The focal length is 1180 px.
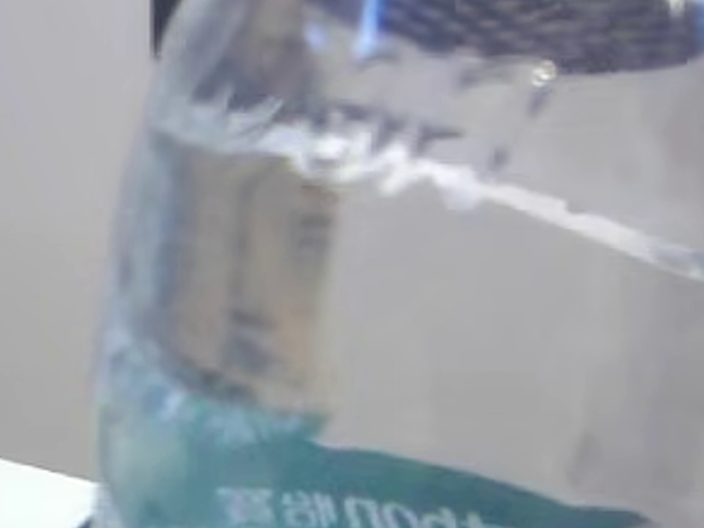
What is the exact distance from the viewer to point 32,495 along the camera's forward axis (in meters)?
0.710

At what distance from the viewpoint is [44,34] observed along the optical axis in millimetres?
1729

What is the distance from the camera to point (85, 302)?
1.838 metres

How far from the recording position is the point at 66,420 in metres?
1.889

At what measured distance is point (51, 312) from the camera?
1839mm

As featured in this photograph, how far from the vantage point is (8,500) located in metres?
0.702
